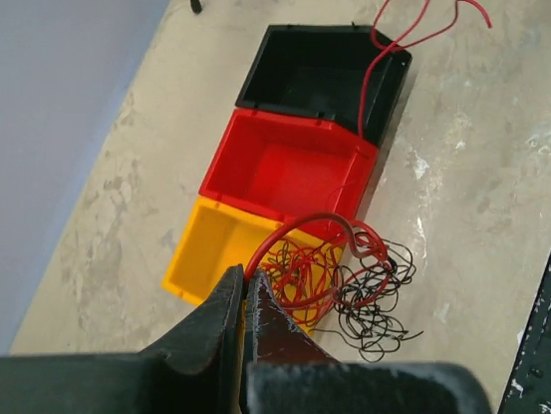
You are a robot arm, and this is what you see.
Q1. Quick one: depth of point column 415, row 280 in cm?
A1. Point column 415, row 280 lies at roughly 41.1 centimeters from the camera.

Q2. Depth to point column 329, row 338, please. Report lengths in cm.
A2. The scene depth at point column 329, row 338 is 43.4 centimeters.

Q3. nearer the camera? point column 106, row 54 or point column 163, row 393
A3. In this photo, of point column 106, row 54 and point column 163, row 393, the one closer to the camera is point column 163, row 393.

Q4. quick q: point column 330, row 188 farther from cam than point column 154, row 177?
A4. No.

